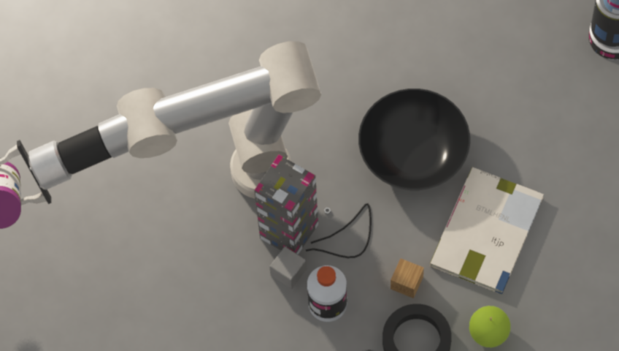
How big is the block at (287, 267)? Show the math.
Actual span ≈ 5.1 cm
Opposite edges: (279, 280), (297, 254)
Apparent span = √((297 - 279)² + (280 - 254)²) = 32 px
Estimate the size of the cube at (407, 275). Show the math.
Actual span ≈ 5.1 cm
Opposite edges: (401, 292), (412, 263)
Apparent span = √((412 - 401)² + (292 - 263)²) = 31 px
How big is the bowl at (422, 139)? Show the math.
Actual span ≈ 18.3 cm
Opposite edges: (358, 139), (469, 139)
Apparent span = 469 - 358 = 111 px
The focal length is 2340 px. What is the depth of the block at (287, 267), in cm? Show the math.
Depth = focal length · actual span / apparent span = 2340 · 5.1 / 32 = 372.9 cm
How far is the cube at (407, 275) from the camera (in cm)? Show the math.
Depth = focal length · actual span / apparent span = 2340 · 5.1 / 31 = 385.0 cm
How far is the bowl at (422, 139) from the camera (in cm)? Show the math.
Depth = focal length · actual span / apparent span = 2340 · 18.3 / 111 = 385.8 cm
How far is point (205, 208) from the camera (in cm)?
387.0
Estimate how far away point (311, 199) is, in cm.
372.3
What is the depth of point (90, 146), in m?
3.635
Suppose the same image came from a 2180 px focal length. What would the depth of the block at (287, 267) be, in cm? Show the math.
Depth = focal length · actual span / apparent span = 2180 · 5.1 / 32 = 347.4 cm
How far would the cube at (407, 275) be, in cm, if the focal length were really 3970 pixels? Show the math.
Depth = focal length · actual span / apparent span = 3970 · 5.1 / 31 = 653.1 cm
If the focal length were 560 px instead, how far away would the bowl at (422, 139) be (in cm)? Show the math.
Depth = focal length · actual span / apparent span = 560 · 18.3 / 111 = 92.3 cm
